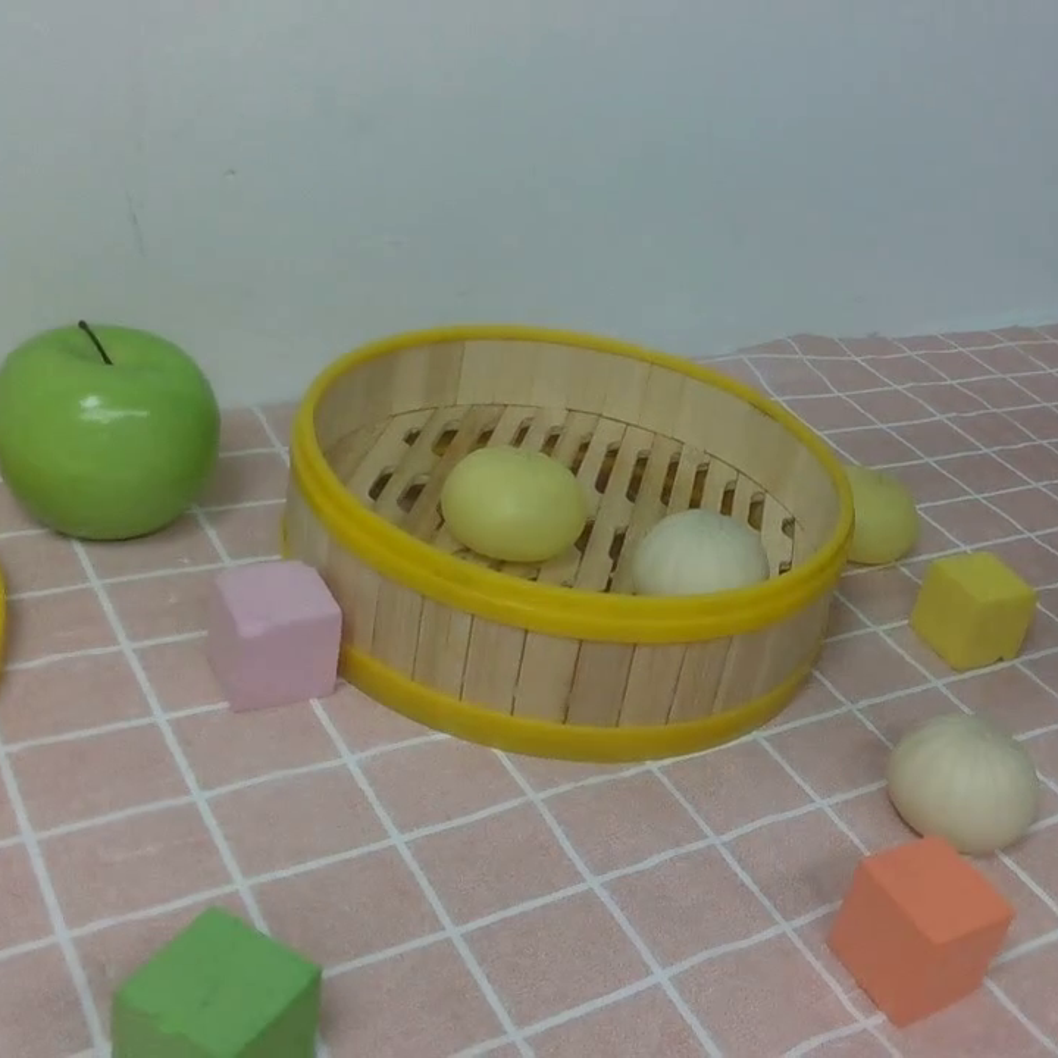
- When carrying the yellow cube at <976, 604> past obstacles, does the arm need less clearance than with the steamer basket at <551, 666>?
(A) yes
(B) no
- A
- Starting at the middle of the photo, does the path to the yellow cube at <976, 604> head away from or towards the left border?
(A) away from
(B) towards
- A
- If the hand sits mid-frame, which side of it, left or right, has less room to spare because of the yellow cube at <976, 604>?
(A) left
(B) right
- B
